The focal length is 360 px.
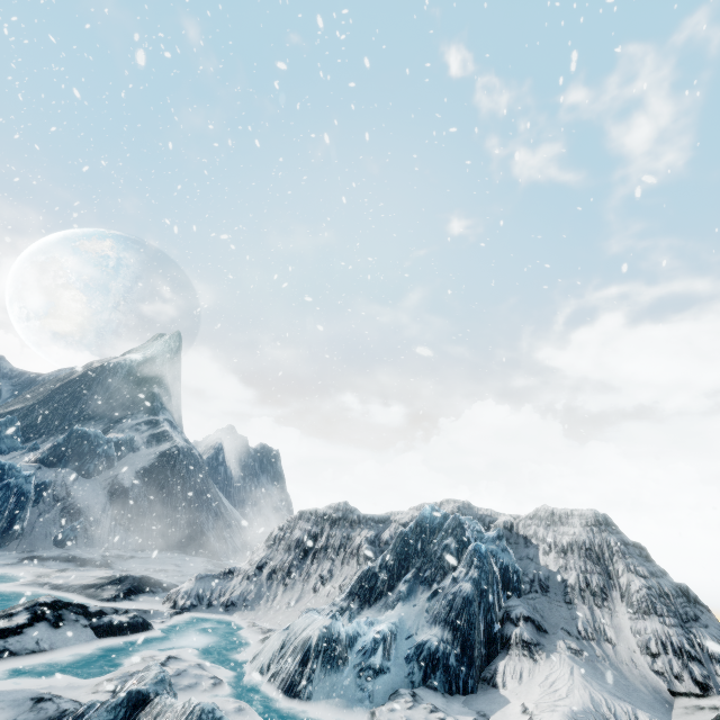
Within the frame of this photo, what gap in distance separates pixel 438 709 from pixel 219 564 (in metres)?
26.6

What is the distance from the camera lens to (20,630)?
9680 mm

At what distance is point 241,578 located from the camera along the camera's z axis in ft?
57.0

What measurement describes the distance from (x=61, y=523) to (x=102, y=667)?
2513 cm

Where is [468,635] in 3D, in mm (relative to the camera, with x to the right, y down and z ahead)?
(3308, 8381, 10969)

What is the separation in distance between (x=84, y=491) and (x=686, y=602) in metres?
40.4

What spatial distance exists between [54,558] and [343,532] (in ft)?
58.7

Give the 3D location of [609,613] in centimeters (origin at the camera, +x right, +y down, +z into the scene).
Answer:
(819, 834, 1184)

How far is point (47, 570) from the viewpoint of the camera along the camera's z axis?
1948 cm

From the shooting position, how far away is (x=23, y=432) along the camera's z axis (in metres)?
42.9

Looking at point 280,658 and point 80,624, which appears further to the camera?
point 80,624

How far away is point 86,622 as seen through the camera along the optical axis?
11.2 meters

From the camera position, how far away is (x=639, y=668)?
10180 mm

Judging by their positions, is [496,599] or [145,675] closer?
[145,675]

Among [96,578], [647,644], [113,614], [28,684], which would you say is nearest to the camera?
[28,684]

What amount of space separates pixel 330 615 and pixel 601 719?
21.9 feet

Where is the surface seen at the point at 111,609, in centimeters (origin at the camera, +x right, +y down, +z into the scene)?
(-882, 886, 1280)

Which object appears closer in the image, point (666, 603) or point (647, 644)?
point (647, 644)

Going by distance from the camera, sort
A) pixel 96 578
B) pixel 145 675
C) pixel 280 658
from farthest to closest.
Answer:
1. pixel 96 578
2. pixel 280 658
3. pixel 145 675

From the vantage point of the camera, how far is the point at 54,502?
29.5 metres

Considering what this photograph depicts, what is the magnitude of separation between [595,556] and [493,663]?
235 inches

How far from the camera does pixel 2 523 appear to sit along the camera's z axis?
81.7ft

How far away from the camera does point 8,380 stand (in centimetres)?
7869
